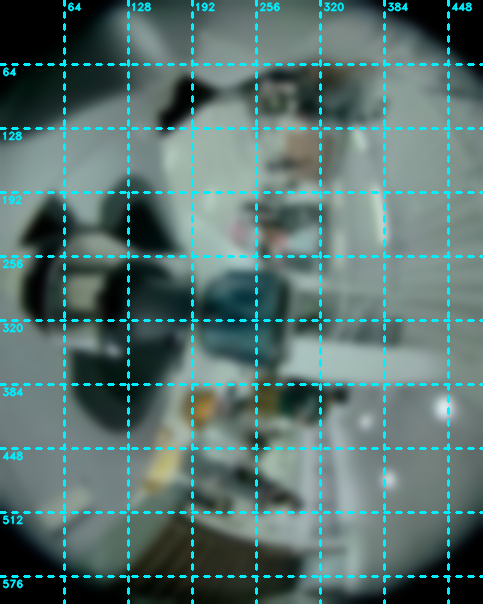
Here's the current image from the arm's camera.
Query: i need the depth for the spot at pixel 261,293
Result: Approximately 1.0 ft
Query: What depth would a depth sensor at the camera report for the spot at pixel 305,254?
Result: Approximately 18.4 ft
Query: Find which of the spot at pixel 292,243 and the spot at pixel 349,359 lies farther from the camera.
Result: The spot at pixel 292,243
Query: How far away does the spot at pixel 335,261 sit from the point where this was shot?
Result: Approximately 16.7 ft
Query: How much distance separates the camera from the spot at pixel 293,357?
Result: Approximately 3.3 ft
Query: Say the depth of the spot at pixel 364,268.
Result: Approximately 10.3 ft
